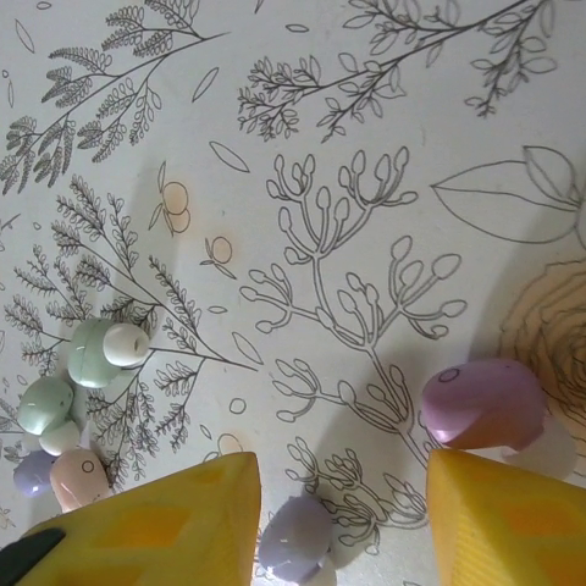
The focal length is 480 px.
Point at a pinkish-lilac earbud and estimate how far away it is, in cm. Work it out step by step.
Location: (481, 403)
Endpoints: (425, 387), (564, 428)
Size in the image = √((564 − 425)² + (428 − 387)²) = 145 px
Actual size ≈ 2.6 cm
Distance from the camera = focal length × actual size ÷ size in the image = 480 × 2.6 ÷ 145 = 8.6 cm
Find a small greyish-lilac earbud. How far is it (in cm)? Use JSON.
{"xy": [298, 537], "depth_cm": 10.9}
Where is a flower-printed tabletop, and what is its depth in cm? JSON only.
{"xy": [347, 183], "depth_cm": 10.0}
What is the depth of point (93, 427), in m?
0.164
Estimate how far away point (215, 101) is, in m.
0.114
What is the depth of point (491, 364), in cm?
8.7
